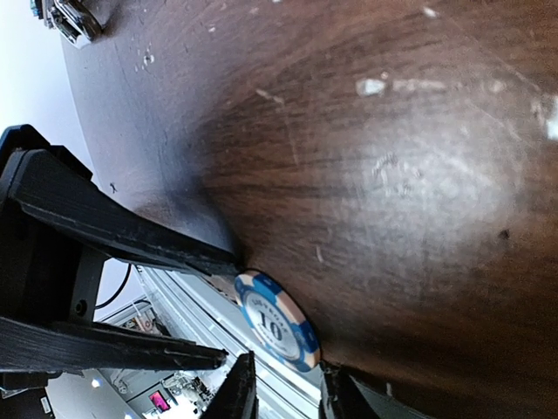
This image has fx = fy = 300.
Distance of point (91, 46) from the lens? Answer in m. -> about 0.173 meters
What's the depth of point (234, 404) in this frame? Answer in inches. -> about 2.4 inches
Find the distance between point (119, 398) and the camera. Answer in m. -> about 3.010 meters
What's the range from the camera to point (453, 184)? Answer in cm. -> about 3.3 centimeters
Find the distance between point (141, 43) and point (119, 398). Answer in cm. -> about 449.8 centimeters
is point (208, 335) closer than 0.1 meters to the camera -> nope
